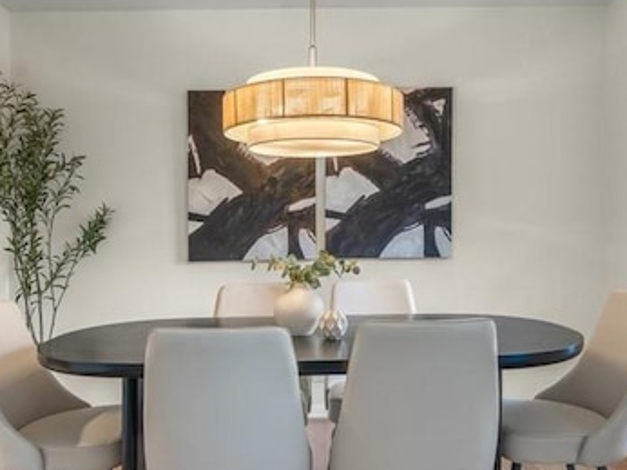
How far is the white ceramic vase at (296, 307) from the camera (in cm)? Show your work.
Edge pixels: (299, 284), (299, 336)
Physical size: about 20.0 cm
Apparent size = 336 - 284 = 52 px
Focal length: about 690 px
Distance = focal length * physical size / apparent size = 690 * 20.0 / 52 = 265.4 cm
